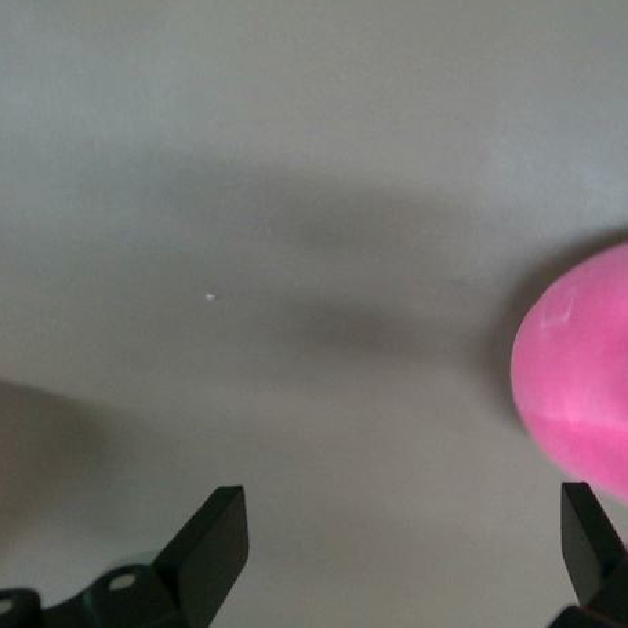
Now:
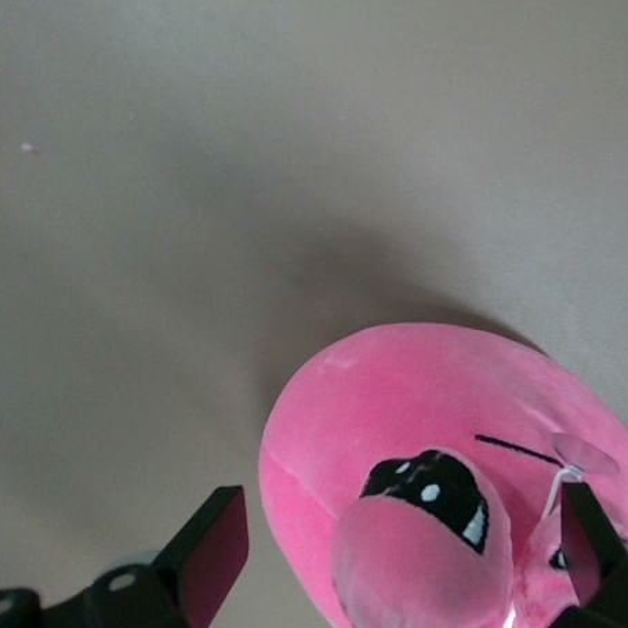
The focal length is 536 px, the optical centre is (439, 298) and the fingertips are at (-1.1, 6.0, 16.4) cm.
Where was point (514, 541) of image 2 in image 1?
out of view
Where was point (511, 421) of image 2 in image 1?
out of view
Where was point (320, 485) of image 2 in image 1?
[609, 410]
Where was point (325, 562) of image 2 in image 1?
out of view
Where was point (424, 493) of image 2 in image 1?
out of view
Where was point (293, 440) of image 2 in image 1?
[561, 394]
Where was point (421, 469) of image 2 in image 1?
out of view
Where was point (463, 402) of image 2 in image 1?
out of view
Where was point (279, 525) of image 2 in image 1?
[581, 464]
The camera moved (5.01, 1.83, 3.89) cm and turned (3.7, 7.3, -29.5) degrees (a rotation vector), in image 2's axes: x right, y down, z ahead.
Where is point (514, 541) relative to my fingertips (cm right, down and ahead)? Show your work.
Match in image 1: out of view, so can't triangulate
Depth by eye ≈ 17.5 cm
Right of the camera = (x - centre x) × depth / focal length = (514 - 439) × 17.5 / 536 = 2.4 cm
Down from the camera = (y - centre y) × depth / focal length = (541 - 298) × 17.5 / 536 = 7.9 cm
Offset = (right, down, depth) - fingertips = (2.4, 7.9, 17.5) - (-1.1, 6.0, 16.4) = (3.5, 1.9, 1.1) cm
If I closed now, would that point be between the fingertips? no
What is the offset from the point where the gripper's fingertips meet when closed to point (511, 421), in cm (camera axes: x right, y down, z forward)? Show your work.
Match in image 1: out of view, so can't triangulate
Depth by eye ≈ 21.9 cm
Right of the camera = (x - centre x) × depth / focal length = (511 - 439) × 21.9 / 536 = 2.9 cm
Down from the camera = (y - centre y) × depth / focal length = (421 - 298) × 21.9 / 536 = 5.0 cm
Offset = (right, down, depth) - fingertips = (2.9, 5.0, 21.9) - (-1.1, 6.0, 16.4) = (4.0, -1.0, 5.5) cm
If I closed now, would that point be between the fingertips? no
